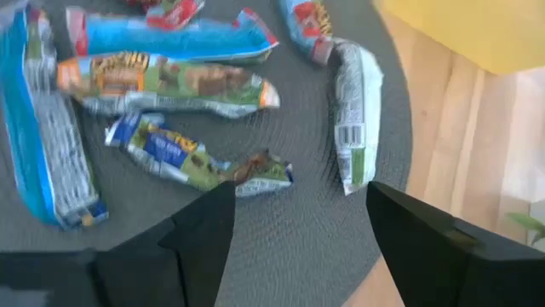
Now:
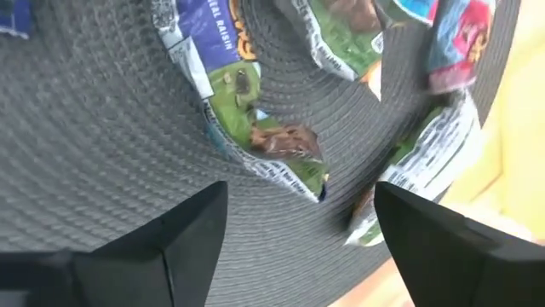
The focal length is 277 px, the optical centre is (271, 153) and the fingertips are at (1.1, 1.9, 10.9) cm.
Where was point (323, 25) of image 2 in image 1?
[220, 99]
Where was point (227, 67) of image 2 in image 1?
[185, 160]
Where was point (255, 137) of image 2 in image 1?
[226, 180]
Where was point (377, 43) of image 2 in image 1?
[255, 80]
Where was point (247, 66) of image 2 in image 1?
[193, 154]
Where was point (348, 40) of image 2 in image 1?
[239, 92]
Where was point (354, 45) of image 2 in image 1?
[244, 92]
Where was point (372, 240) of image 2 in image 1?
[360, 178]
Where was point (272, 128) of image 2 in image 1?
[233, 168]
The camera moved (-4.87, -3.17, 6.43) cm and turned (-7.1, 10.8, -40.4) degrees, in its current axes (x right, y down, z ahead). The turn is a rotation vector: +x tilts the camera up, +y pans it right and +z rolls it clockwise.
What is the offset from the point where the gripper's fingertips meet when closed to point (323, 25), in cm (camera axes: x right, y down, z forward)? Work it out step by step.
Match in image 1: (220, 99)
Lens distortion: small
Corrected for the turn = (220, 99) rotated by (7.1, -10.8, 40.4) degrees = (229, 22)
Disparity in x = 229 - 323 = -94 px
Pixels from centre = 229 - 271 = -42 px
Depth = (focal length * move right - pixels from centre * move ahead) / disparity = (277 * (-4.87) - (-42) * 6.43) / (-94) = (-1348.99 - (-270.06)) / (-94) = -1078.93 / (-94) = 11.5 cm
Right of the camera = (x - centre x) * depth / focal length = (323 - 271) * 11.5 / 277 = 2.2 cm
Down from the camera = (y - centre y) * depth / focal length = (25 - 153) * 11.5 / 277 = -5.3 cm
Offset = (right, down, depth) - fingertips = (2.2, -5.3, 11.5) - (1.1, 1.9, 10.9) = (1.1, -7.2, 0.6) cm
Between the fingers? no
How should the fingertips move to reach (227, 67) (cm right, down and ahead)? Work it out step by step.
Match in image 1: (185, 160)
Lens distortion: small
Corrected for the turn = (185, 160) rotated by (7.1, -10.8, 40.4) degrees = (156, 46)
Disparity in x = 156 - 227 = -71 px
Pixels from centre = 156 - 271 = -115 px
Depth = (focal length * move right - pixels from centre * move ahead) / disparity = (277 * (-4.87) - (-115) * 6.43) / (-71) = (-1348.99 - (-739.45)) / (-71) = -609.54 / (-71) = 8.6 cm
Right of the camera = (x - centre x) * depth / focal length = (227 - 271) * 8.6 / 277 = -1.4 cm
Down from the camera = (y - centre y) * depth / focal length = (67 - 153) * 8.6 / 277 = -2.7 cm
Offset = (right, down, depth) - fingertips = (-1.4, -2.7, 8.6) - (1.1, 1.9, 10.9) = (-2.5, -4.6, -2.3) cm
Between the fingers? no
